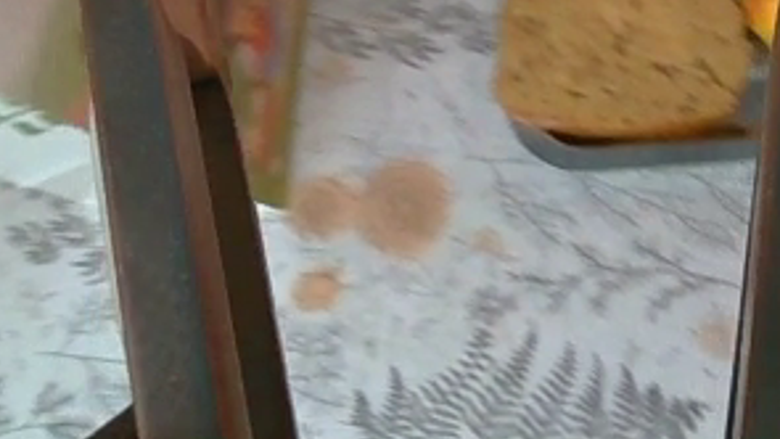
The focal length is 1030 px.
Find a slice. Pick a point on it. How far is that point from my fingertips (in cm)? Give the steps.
Where the fingertips would meet: at (511, 431), depth: about 9.6 cm
Slice: at (625, 43), depth: about 45.7 cm
Ahead = object depth - fingertip depth = 45.7 - 9.6 = 36.1 cm
Right of the fingertips: about 5.8 cm
Down from the fingertips: about -5.1 cm
Straight-line distance = sqrt(ahead^2 + right^2 + down^2) = sqrt(36.1^2 + 5.8^2 + (-5.1)^2) = 36.9 cm
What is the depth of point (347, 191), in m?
0.492
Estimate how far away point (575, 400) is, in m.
0.448
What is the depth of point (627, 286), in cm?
45.7
